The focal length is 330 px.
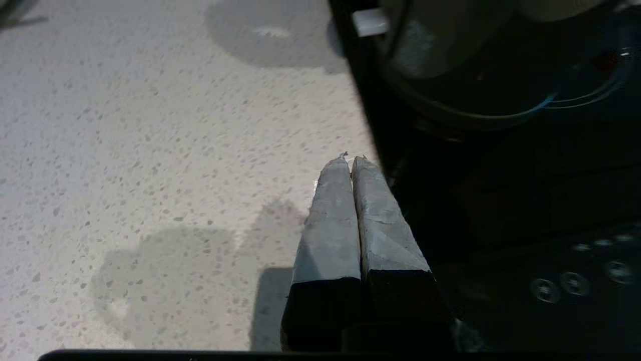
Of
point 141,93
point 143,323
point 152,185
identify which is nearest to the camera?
point 143,323

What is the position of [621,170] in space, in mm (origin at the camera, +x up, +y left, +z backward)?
(10, -228, -241)

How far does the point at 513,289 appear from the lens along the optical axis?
0.20 meters

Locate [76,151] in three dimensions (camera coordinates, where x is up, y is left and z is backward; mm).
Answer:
(22, 163, -213)

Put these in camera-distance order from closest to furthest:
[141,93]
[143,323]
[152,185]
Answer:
1. [143,323]
2. [152,185]
3. [141,93]

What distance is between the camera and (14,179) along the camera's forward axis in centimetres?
20.2

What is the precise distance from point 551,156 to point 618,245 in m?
0.07

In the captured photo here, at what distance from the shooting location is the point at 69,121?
0.732 ft

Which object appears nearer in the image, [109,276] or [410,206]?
[109,276]

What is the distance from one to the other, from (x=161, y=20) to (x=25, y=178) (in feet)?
0.53

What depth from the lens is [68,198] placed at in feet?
0.65

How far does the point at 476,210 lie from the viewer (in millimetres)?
218

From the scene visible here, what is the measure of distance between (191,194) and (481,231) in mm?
190

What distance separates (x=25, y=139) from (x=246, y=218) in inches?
6.34

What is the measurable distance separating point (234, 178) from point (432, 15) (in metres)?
0.15

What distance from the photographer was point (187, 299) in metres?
0.18

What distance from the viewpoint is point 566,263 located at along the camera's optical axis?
0.675 ft

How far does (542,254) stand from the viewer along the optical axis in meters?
0.21

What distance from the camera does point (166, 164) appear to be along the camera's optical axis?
0.704 feet

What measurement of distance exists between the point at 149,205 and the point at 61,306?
6.9 centimetres

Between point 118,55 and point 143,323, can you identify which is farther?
point 118,55

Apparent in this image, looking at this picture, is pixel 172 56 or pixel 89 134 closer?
pixel 89 134

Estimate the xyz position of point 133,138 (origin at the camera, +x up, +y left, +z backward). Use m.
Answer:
(0.031, 0.129, -0.221)
